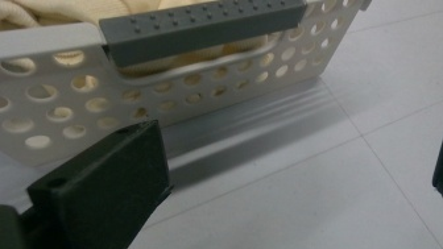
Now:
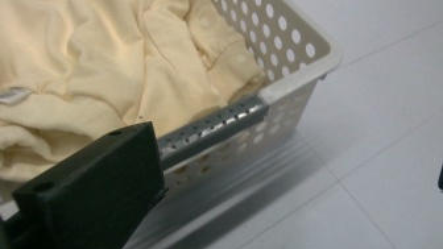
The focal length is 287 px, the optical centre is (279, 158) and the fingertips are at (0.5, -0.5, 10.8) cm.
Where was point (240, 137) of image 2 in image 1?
[263, 59]
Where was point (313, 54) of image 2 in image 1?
out of view
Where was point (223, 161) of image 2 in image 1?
[240, 88]
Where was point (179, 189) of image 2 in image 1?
[188, 109]
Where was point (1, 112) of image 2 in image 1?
out of view
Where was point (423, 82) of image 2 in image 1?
out of view
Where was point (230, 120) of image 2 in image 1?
[249, 11]
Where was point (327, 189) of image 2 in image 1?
[348, 141]
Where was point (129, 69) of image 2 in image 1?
out of view
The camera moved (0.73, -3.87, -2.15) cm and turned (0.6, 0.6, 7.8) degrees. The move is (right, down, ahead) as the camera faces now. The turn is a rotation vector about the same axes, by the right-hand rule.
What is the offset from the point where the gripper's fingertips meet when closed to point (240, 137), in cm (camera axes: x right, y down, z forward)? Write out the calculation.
Same point in image 1: (263, 59)
Lens distortion: small
Corrected for the turn = (263, 59) rotated by (-0.6, -0.6, -7.8) degrees = (247, 66)
Disparity in y = 66 - 137 = -71 px
Pixels from centre = 66 - 158 = -92 px
Depth = (focal length · move down - pixels from centre · move ahead) / disparity = (287 · (-3.87) - (-92) · (-2.15)) / (-71) = (-1110.69 - 197.8) / (-71) = -1308.49 / (-71) = 18.4 cm
Right of the camera = (x - centre x) · depth / focal length = (240 - 279) · 18.4 / 287 = -2.5 cm
Down from the camera = (y - centre y) · depth / focal length = (137 - 158) · 18.4 / 287 = -1.3 cm
From the fingertips = (right, down, depth) - fingertips = (-2.5, -1.3, 18.4) - (0.5, -0.5, 10.8) = (-3.0, -0.8, 7.6) cm
Would the fingertips close on that exact spot? no
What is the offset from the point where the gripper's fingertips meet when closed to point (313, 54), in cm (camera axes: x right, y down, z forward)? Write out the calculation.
Same point in image 1: out of view, so can't triangulate
Depth by eye ≈ 18.5 cm
Right of the camera = (x - centre x) · depth / focal length = (313 - 279) · 18.5 / 287 = 2.2 cm
Down from the camera = (y - centre y) · depth / focal length = (54 - 158) · 18.5 / 287 = -6.7 cm
From the fingertips = (right, down, depth) - fingertips = (2.2, -6.7, 18.5) - (0.5, -0.5, 10.8) = (1.7, -6.2, 7.7) cm
Would the fingertips close on that exact spot? no
